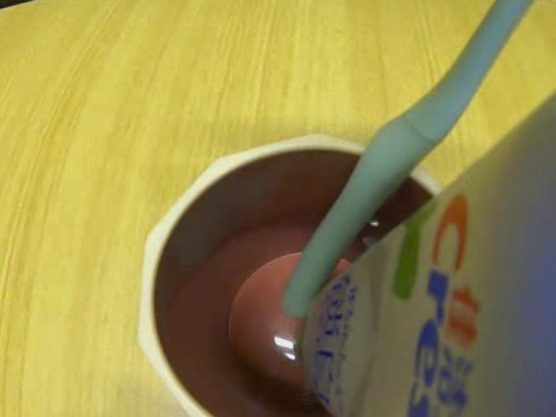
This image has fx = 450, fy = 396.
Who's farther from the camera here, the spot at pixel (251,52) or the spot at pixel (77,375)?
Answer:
the spot at pixel (251,52)
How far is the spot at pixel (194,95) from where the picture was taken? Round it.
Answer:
31 centimeters
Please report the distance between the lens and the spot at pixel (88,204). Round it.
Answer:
28 centimeters
